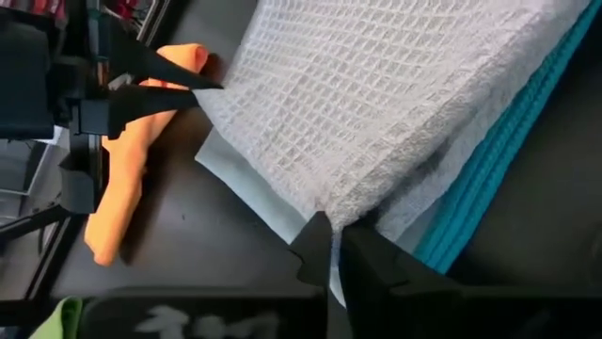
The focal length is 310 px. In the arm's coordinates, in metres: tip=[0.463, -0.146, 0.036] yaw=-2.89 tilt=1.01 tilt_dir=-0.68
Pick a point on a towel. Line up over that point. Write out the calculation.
Towel: pixel (467, 199)
Where the gripper would land: (388, 237)
Offset right in the image ≈ 0.036 m
Offset up in the image ≈ 0.009 m
Image right, in the arm's axes = (cos(yaw), sin(yaw)) = (cos(-2.89), sin(-2.89)) = (-0.969, -0.249)
Image up, in the arm's axes = (-sin(yaw), cos(yaw)) = (0.249, -0.969)
Move = offset right * image right + offset up * image up = 0.036 * (-0.969, -0.249) + 0.009 * (0.249, -0.969) = (-0.033, -0.018) m
Goal = tip + move = (0.463, -0.146) + (-0.033, -0.018) = (0.430, -0.164) m
Length of the move = sqrt((-0.033)^2 + (-0.018)^2) = 0.038 m
Lined up before the move (within 0.02 m)? 0.038 >= 0.02, so no
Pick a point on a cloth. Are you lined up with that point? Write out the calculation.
Cloth: pixel (109, 220)
Where the gripper would land: (388, 237)
Offset right in the image ≈ -0.298 m
Offset up in the image ≈ 0.048 m
Image right, in the arm's axes = (cos(yaw), sin(yaw)) = (cos(-2.89), sin(-2.89)) = (-0.969, -0.249)
Image up, in the arm's axes = (-sin(yaw), cos(yaw)) = (0.249, -0.969)
Move = offset right * image right + offset up * image up = -0.298 * (-0.969, -0.249) + 0.048 * (0.249, -0.969) = (0.301, 0.028) m
Goal = tip + move = (0.463, -0.146) + (0.301, 0.028) = (0.764, -0.118) m
Length of the move = sqrt(0.301^2 + 0.028^2) = 0.302 m
Lined up (within 0.02 m)? 0.302 >= 0.02, so no
